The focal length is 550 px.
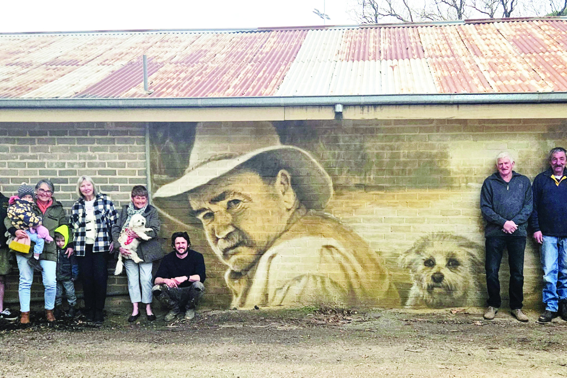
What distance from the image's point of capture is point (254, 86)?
6341 mm

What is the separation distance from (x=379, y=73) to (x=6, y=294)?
5251 mm

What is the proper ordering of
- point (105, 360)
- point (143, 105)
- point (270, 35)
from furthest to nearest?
1. point (270, 35)
2. point (143, 105)
3. point (105, 360)

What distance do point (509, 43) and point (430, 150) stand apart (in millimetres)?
2403

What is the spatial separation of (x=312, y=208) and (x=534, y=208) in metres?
2.43

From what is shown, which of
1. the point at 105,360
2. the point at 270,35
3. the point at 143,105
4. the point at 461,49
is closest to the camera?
the point at 105,360

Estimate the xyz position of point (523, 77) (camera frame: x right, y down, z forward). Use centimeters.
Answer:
(265, -124, 614)

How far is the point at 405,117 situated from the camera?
5786 mm

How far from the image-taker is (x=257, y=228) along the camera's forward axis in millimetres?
6518

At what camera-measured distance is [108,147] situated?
660 cm

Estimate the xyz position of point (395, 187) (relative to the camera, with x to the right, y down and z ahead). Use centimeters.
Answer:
(128, -2, 632)

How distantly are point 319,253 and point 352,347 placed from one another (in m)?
1.47

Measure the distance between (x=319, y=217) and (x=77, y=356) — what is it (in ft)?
9.58

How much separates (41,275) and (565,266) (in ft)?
19.5

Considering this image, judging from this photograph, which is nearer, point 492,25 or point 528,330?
point 528,330

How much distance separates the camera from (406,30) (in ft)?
28.8

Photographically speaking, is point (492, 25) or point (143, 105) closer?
point (143, 105)

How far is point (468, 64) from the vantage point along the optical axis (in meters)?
6.69

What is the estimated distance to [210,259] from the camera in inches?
259

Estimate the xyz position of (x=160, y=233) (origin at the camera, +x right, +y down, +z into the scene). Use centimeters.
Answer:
(-147, 54, 662)

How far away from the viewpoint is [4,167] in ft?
22.0

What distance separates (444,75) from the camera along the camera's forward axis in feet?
20.8

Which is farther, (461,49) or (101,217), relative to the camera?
(461,49)
